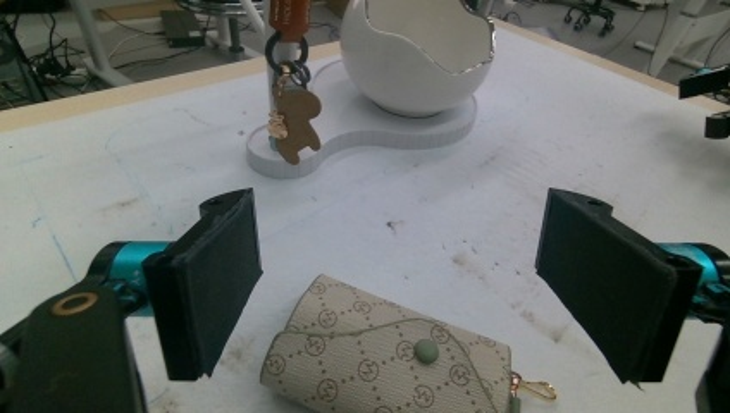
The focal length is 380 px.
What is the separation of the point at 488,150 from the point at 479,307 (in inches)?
6.78

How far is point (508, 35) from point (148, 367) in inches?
25.63

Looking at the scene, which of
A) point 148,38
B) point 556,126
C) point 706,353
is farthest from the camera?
point 148,38

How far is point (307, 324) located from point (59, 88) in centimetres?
180.1

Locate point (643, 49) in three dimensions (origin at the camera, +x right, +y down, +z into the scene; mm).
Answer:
(1887, -1072, 2518)

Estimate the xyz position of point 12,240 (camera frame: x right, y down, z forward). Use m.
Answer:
(-0.204, 0.019, 0.214)

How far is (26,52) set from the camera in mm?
1499

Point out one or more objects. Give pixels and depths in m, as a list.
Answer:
- key pouch [391,358]: 0.157 m
- gold clasp [534,389]: 0.185 m
- egg-shaped bowl [417,50]: 0.276 m
- gingerbread-man charm [296,129]: 0.253 m

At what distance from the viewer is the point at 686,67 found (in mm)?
2290

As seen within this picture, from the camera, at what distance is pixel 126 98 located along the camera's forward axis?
1.125 ft

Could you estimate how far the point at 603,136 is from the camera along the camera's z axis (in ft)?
1.28

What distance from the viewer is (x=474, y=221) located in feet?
0.89

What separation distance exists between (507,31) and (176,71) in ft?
5.06

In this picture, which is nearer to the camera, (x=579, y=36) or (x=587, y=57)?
(x=587, y=57)

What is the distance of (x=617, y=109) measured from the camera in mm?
447

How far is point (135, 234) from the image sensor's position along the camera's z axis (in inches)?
8.95

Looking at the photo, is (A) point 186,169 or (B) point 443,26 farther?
(B) point 443,26

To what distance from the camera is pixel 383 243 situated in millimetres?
245
